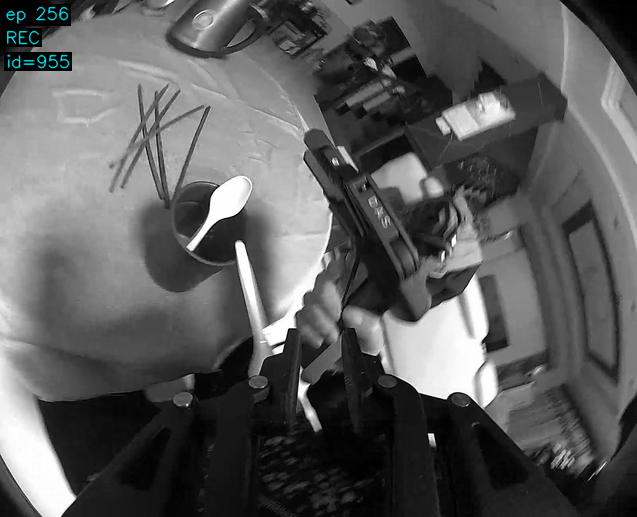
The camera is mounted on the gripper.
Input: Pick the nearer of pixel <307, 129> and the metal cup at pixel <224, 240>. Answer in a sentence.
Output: Of pixel <307, 129> and the metal cup at pixel <224, 240>, the lower depth value goes to the metal cup at pixel <224, 240>.
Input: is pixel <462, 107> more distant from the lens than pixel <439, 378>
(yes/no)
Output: yes
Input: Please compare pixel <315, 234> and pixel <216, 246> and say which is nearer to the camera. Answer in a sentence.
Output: Between pixel <315, 234> and pixel <216, 246>, the lens is nearest to pixel <216, 246>.
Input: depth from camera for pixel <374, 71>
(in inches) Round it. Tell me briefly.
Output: The picture puts pixel <374, 71> at a depth of 89in.
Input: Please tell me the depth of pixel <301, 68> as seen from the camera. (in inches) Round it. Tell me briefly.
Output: Measured from the camera, pixel <301, 68> is 117in away.
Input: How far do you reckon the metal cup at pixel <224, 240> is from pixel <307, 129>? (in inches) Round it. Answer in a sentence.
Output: The real-world distance between the metal cup at pixel <224, 240> and pixel <307, 129> is approximately 24in.
